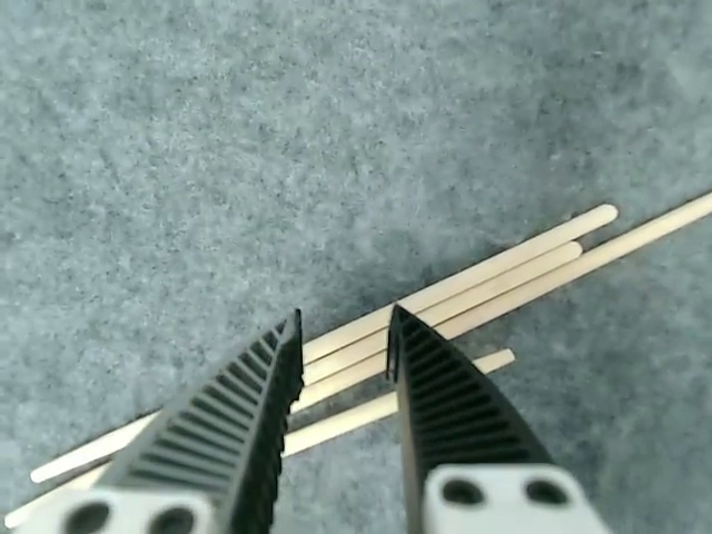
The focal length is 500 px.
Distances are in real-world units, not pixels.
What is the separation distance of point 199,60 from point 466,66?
8.3 cm

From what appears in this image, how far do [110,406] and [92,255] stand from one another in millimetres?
47

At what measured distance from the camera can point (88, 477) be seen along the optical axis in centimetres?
15.5

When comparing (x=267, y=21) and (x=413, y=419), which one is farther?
(x=267, y=21)

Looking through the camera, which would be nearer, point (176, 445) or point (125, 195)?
point (176, 445)

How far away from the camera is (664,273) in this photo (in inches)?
6.30

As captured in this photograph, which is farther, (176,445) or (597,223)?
(597,223)

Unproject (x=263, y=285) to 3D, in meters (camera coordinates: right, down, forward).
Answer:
(-0.029, 0.005, 0.157)

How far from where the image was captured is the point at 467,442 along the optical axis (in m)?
0.086

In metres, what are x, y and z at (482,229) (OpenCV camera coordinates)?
(0.040, -0.012, 0.158)

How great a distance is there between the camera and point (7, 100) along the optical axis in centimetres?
15.5

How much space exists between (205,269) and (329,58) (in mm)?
77

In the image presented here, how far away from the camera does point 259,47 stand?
157mm

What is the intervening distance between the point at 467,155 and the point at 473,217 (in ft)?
0.065

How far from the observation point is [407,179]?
15.8 centimetres

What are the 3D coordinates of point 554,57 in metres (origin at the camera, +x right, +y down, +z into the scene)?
(0.063, -0.067, 0.159)

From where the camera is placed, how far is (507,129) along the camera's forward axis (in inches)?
6.25

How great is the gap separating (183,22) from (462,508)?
0.155 meters

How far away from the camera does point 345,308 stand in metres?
0.158

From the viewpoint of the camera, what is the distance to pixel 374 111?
0.158 m
